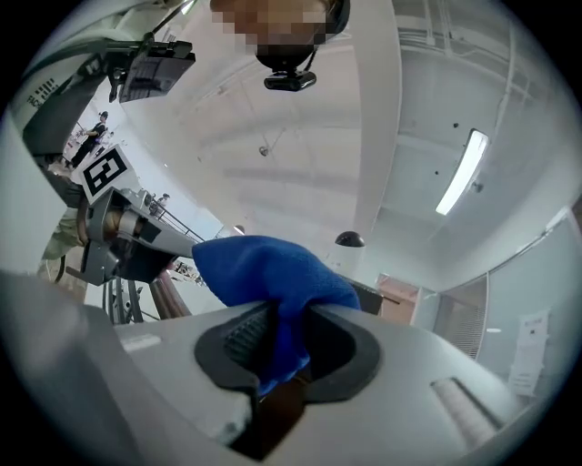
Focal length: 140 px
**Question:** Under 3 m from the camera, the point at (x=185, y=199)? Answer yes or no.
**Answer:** no

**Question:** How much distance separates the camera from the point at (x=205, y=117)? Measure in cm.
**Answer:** 265 cm

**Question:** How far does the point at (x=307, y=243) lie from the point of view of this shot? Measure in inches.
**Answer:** 213 in

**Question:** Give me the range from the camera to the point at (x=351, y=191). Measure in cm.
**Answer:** 278 cm

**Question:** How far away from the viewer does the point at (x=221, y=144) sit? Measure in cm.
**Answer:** 326 cm

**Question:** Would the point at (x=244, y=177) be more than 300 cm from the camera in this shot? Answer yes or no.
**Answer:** yes

